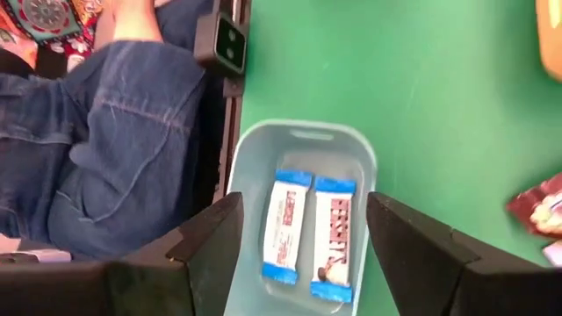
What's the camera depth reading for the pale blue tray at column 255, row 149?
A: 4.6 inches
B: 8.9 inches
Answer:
B
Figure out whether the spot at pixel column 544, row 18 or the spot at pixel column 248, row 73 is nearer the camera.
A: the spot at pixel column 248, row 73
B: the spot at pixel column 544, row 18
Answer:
B
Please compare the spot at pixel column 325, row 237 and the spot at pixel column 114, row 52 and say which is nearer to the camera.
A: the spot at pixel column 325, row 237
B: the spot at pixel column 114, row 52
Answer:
A
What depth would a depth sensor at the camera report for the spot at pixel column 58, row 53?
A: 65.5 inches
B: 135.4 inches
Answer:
A
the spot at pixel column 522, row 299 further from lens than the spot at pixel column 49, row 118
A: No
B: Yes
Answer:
A
